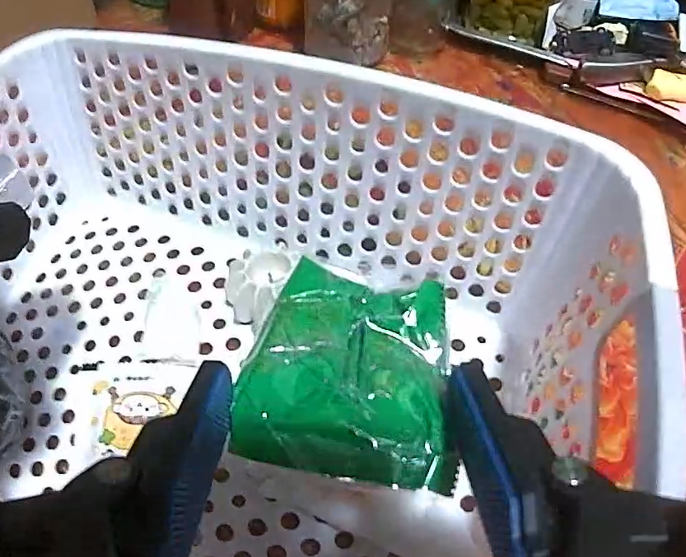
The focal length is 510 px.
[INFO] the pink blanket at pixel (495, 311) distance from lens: not found
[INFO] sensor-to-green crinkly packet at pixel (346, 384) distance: 12 centimetres
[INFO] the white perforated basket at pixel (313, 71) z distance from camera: 19 centimetres
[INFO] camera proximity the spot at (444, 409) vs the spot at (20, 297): the spot at (444, 409)
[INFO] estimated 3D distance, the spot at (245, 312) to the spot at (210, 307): 2 centimetres
